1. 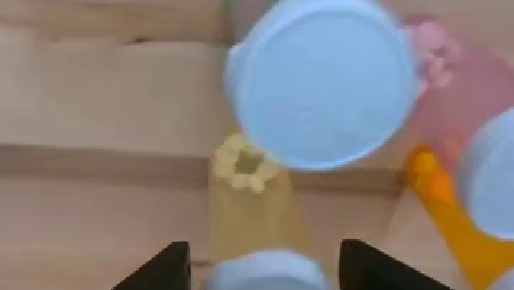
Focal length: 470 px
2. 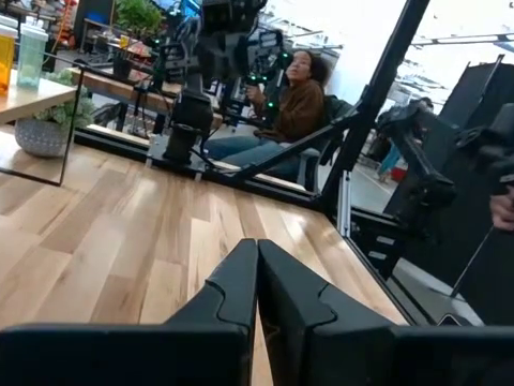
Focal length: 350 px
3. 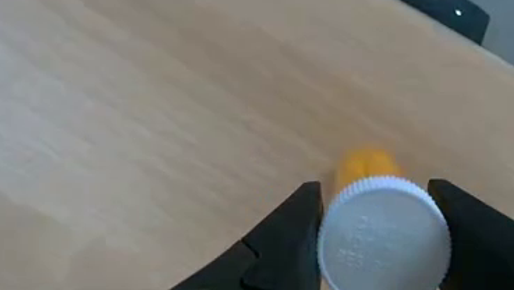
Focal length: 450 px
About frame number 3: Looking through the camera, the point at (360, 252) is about 8.3 cm away.
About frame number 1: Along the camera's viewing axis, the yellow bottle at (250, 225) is 10.3 cm out.
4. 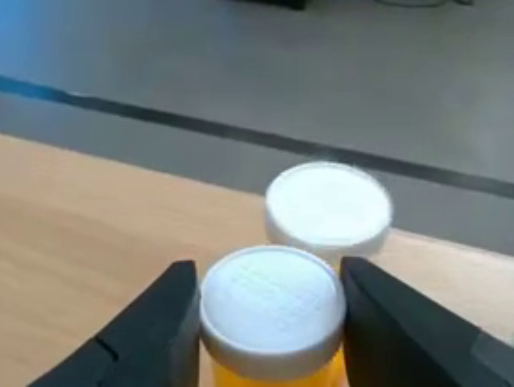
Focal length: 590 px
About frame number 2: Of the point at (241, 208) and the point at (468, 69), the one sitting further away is the point at (468, 69).
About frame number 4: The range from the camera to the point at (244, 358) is 9.4 cm.
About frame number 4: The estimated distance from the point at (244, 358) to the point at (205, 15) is 253.9 cm.
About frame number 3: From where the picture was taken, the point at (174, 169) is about 15.1 cm away.
